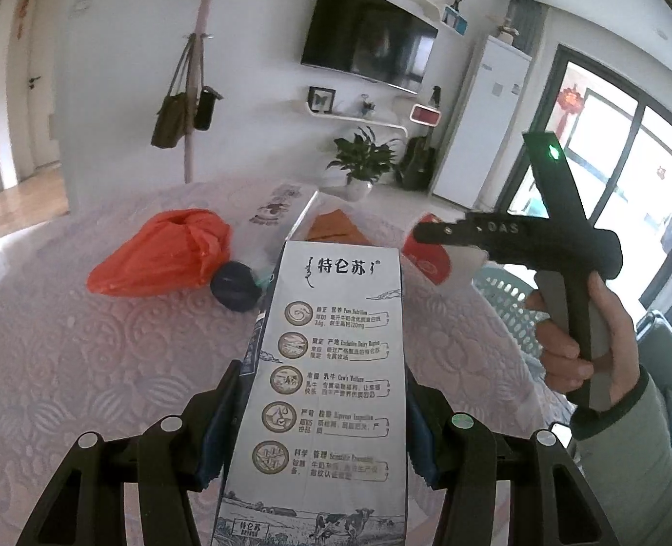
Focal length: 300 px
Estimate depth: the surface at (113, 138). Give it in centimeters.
105.8 centimeters
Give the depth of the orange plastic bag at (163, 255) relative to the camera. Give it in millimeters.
183 millimeters
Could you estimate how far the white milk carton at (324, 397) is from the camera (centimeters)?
9.0 centimeters
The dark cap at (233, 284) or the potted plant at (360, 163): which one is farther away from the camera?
The potted plant
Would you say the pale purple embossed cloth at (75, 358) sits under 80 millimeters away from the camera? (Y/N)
N
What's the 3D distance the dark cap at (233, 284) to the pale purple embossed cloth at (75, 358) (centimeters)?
13.3 centimeters
